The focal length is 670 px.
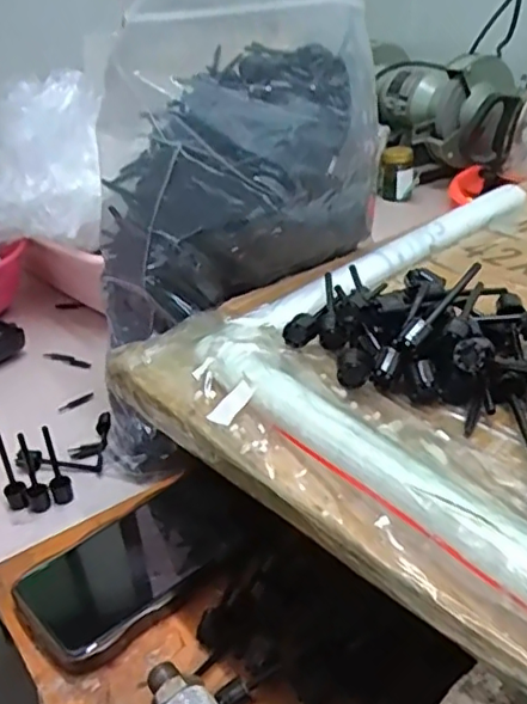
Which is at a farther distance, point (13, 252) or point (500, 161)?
point (500, 161)

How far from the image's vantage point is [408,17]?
1133mm

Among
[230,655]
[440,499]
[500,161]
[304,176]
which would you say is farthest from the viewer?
[500,161]

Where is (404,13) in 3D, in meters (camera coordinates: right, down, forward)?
(0.236, -0.565, 1.136)

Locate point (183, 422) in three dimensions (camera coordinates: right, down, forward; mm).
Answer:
(-39, 34, 329)

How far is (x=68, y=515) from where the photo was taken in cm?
47.5

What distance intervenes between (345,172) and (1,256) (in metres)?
0.390

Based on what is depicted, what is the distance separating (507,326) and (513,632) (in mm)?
180

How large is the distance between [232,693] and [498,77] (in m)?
0.855

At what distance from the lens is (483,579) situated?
217mm

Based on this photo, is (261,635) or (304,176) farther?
(304,176)

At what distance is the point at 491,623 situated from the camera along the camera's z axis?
0.211 m

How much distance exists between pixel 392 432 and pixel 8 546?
287mm

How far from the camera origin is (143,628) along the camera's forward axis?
0.378 meters

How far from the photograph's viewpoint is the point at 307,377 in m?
0.328

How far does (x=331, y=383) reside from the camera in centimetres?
32.1

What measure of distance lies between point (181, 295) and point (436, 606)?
284 mm

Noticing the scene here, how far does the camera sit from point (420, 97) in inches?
39.25

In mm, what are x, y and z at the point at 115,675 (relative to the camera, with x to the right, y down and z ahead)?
(-80, 174, 361)

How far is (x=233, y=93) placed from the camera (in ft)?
1.560

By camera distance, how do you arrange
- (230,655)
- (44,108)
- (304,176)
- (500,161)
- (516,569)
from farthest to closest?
(500,161) → (44,108) → (304,176) → (230,655) → (516,569)

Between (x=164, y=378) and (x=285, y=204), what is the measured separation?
0.138 metres

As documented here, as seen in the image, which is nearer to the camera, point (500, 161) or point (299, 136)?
point (299, 136)
